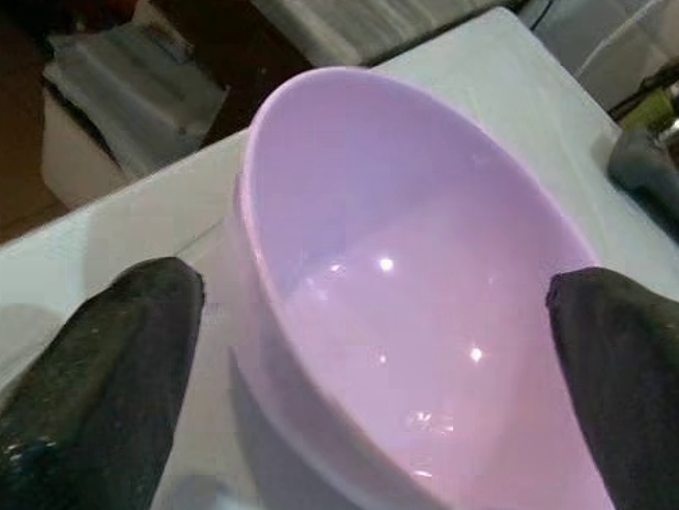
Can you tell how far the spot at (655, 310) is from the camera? 3.0 inches
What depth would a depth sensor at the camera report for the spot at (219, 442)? 6.2 inches
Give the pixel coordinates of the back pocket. Not in the image
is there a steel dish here No
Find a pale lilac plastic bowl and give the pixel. (420, 308)
